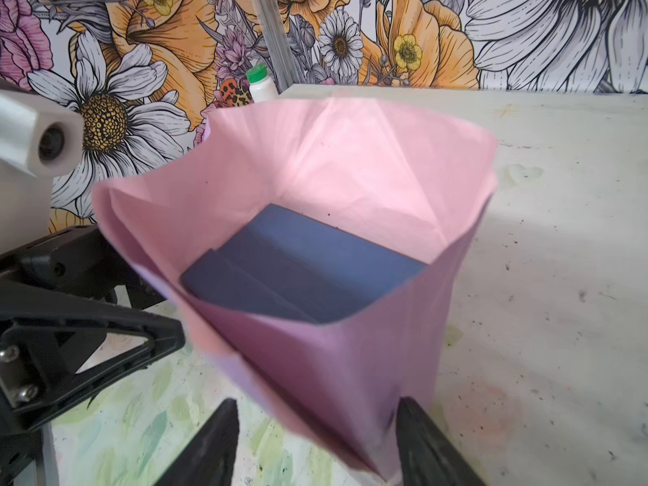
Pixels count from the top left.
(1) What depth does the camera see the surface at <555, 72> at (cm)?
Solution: 42.3 centimetres
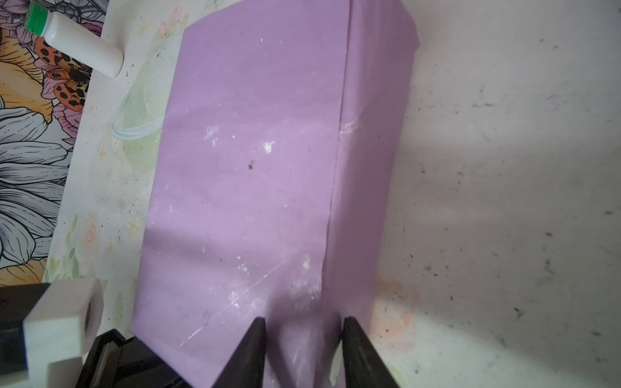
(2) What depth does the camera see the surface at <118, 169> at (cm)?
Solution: 35.1 centimetres
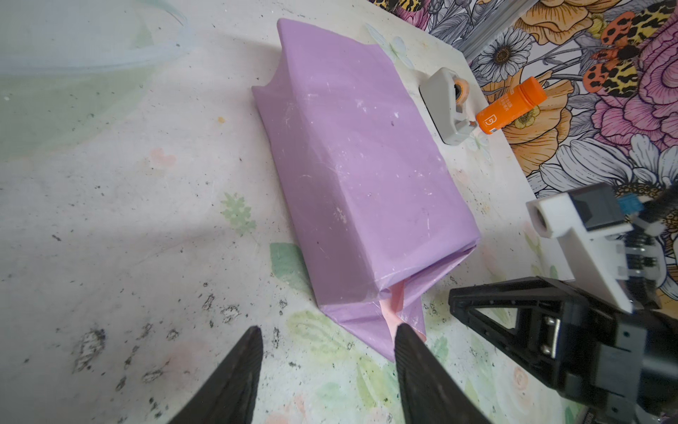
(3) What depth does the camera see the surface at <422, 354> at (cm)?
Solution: 7.6 centimetres
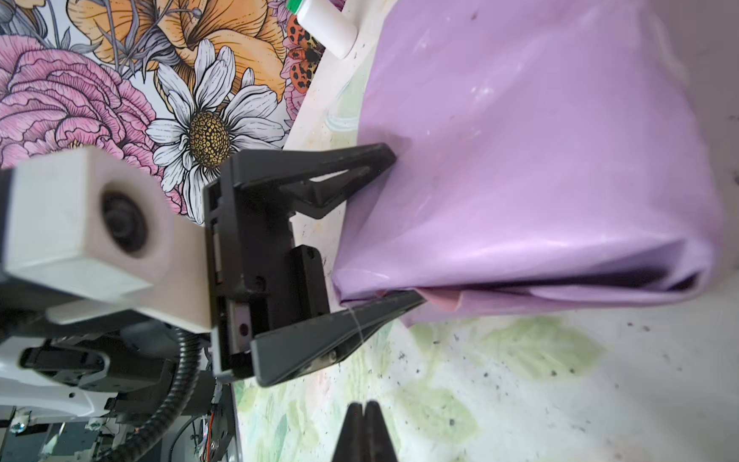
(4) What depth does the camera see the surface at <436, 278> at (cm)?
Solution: 10.1 centimetres
